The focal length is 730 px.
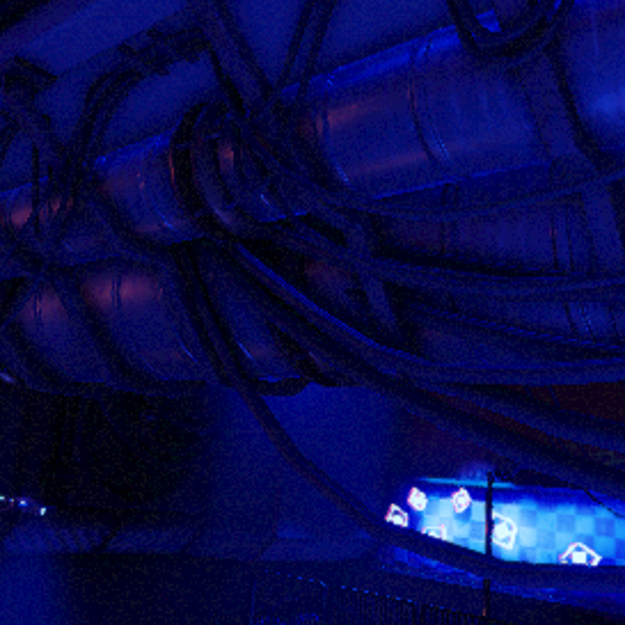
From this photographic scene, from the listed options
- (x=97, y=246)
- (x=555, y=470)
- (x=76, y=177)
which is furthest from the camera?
(x=97, y=246)

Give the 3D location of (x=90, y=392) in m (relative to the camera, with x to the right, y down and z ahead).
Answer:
(-2.79, 0.99, 8.87)

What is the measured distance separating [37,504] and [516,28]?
10638 millimetres

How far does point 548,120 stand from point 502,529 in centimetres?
2024

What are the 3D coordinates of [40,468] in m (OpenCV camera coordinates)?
(-6.26, 3.54, 16.18)

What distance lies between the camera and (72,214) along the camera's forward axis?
17.5ft

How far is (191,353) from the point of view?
675 cm

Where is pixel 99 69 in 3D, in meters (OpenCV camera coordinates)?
(-1.57, -1.77, 5.21)

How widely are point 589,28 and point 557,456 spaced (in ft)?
7.05

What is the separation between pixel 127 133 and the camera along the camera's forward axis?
619 cm

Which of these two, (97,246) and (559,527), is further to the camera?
(559,527)

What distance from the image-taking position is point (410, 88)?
407 centimetres

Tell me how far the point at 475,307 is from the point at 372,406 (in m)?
19.8

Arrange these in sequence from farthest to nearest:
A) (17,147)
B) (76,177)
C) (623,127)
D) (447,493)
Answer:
(447,493) > (17,147) > (76,177) > (623,127)

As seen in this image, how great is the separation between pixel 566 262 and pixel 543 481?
766 inches

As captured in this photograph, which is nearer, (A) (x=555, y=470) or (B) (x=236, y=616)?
(A) (x=555, y=470)

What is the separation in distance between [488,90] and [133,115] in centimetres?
315

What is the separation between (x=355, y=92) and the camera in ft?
14.1

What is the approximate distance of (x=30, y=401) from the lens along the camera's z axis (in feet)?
52.8

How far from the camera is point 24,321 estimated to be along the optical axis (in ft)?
26.6

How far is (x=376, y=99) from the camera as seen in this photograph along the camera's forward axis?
13.8 ft

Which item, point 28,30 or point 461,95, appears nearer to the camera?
point 461,95

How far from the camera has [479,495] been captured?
22766 mm
